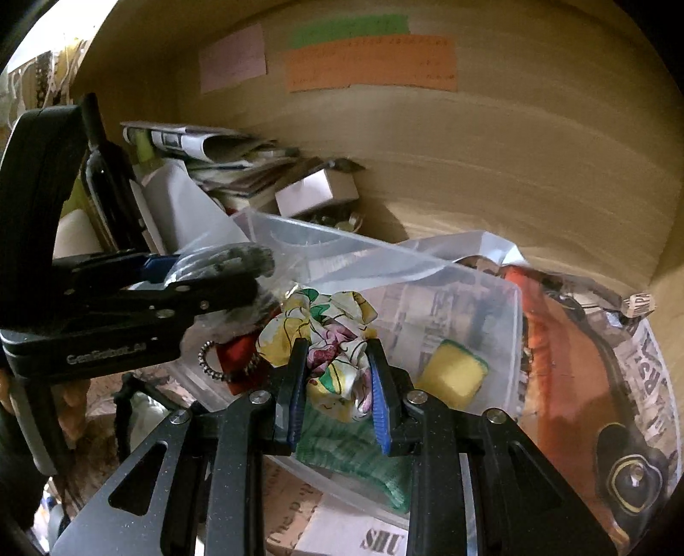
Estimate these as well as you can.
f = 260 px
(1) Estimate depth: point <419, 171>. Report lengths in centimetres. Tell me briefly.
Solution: Looks like 26.6 cm.
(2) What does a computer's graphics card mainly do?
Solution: Renders images for the display
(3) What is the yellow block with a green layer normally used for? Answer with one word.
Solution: Cleaning
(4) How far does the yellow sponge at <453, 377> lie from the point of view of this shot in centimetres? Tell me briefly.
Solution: Looks like 11.7 cm.
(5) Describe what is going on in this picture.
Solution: Black gripper jaws hold a crumpled, flower-patterned item over a see-through container with a few things inside. Another black gripper reaches in from the left, holding something grey in clear plastic. Printed paper lies around, and a curved wooden panel stands behind.
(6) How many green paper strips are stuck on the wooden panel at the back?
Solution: There is one green strip.
